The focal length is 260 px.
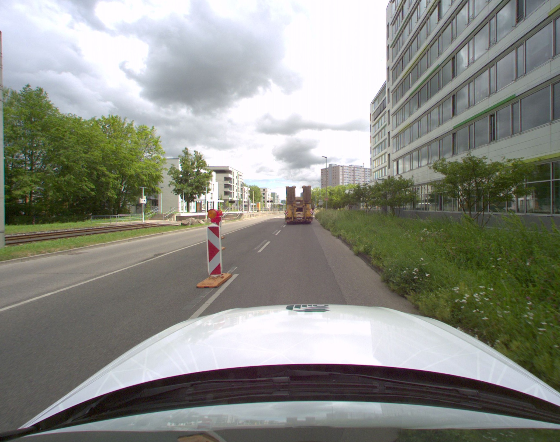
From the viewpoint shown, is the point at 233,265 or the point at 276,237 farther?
the point at 276,237

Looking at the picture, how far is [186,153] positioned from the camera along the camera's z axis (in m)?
54.8

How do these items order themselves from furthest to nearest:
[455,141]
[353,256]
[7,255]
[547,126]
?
[455,141], [547,126], [7,255], [353,256]

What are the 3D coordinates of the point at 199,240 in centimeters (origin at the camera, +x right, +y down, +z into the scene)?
(-392, 94, 1361)

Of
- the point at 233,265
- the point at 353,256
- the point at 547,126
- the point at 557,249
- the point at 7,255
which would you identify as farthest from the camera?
the point at 547,126

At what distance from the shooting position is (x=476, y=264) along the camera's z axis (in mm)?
4373

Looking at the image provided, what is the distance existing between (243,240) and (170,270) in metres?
6.32

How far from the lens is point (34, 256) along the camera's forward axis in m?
9.50

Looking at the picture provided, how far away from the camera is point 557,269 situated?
3072mm

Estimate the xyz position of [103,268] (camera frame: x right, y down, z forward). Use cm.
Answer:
(-476, 125, 775)

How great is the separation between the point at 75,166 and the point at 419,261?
3973 cm

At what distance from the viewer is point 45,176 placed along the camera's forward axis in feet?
105

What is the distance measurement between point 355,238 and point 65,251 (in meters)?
10.7

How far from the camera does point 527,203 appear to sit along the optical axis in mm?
13839

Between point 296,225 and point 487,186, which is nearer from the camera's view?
point 487,186

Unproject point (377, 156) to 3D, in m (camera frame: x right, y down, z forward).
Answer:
(26.76, -17.32, 67.42)

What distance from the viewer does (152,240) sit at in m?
14.3

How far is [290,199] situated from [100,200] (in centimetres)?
3272

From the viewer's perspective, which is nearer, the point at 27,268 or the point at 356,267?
the point at 356,267

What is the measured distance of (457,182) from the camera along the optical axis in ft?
31.5

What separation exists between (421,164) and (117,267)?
28862 millimetres

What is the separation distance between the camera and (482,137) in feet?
67.0

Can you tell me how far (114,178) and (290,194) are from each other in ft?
97.3
